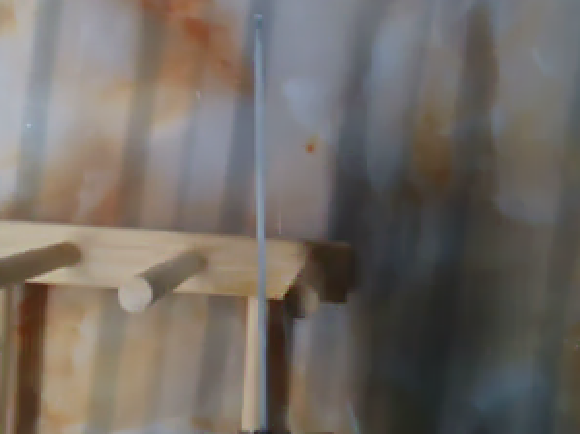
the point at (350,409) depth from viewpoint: 323mm
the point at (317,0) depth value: 321mm
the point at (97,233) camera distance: 285mm
